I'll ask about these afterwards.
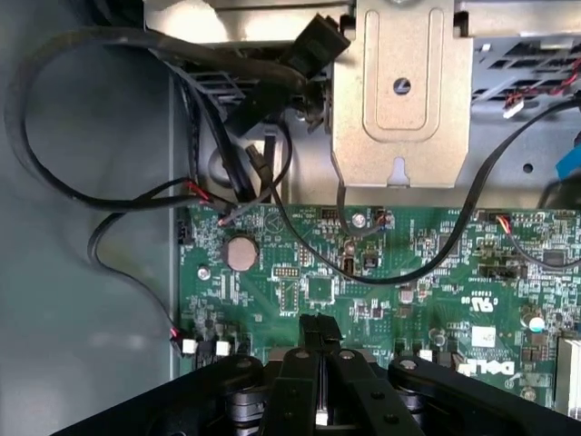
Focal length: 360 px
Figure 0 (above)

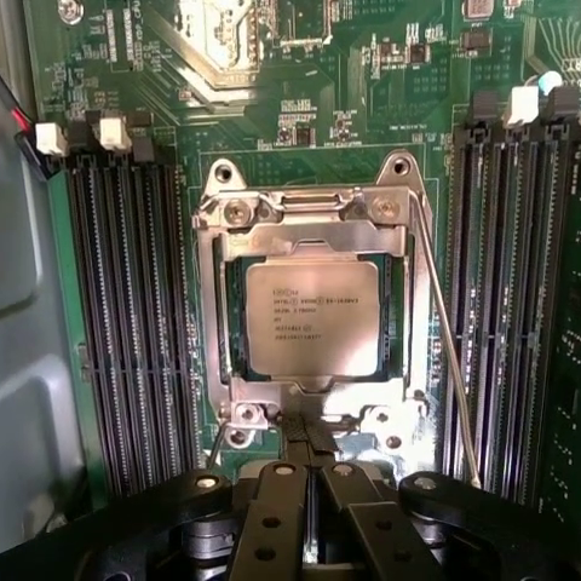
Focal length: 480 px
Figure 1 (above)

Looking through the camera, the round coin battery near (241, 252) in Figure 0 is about 0.217 m away.
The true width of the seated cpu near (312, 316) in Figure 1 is 0.044 m.
